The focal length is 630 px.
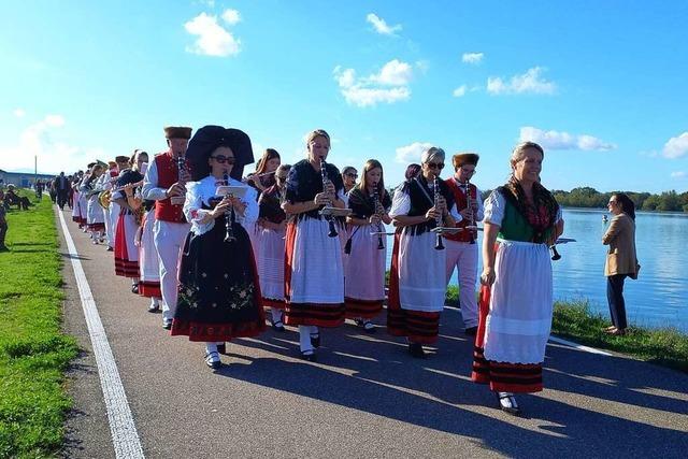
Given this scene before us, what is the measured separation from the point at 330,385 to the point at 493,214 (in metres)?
1.99

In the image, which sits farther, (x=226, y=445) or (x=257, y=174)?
(x=257, y=174)

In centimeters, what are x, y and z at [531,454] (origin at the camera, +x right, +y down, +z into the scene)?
(120, 144, 405)

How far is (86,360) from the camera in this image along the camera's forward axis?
5797mm

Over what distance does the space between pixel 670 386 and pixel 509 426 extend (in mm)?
2083

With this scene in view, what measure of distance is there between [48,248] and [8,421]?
12.0 metres

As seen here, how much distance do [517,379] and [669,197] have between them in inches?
2410

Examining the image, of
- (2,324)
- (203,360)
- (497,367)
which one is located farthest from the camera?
(2,324)

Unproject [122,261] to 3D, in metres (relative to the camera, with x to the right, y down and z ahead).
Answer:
(-3.55, 0.52, 10.09)

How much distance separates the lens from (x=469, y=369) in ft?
19.8

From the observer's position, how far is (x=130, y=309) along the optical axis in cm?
838

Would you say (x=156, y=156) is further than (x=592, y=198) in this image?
No

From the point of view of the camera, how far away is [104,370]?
5508 millimetres

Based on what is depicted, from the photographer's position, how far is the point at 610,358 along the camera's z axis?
21.8 ft

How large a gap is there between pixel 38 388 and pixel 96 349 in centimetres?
137

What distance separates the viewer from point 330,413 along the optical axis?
4.66 metres

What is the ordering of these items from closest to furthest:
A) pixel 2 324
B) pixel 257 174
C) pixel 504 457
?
pixel 504 457 < pixel 2 324 < pixel 257 174

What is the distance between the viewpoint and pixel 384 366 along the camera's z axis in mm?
6098

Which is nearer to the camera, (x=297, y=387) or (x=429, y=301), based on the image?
(x=297, y=387)

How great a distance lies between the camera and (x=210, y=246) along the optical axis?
5848mm

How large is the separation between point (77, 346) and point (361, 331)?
3215 millimetres

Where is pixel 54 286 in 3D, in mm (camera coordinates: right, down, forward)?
(-4442, 874, 9680)

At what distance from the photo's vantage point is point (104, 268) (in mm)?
12406
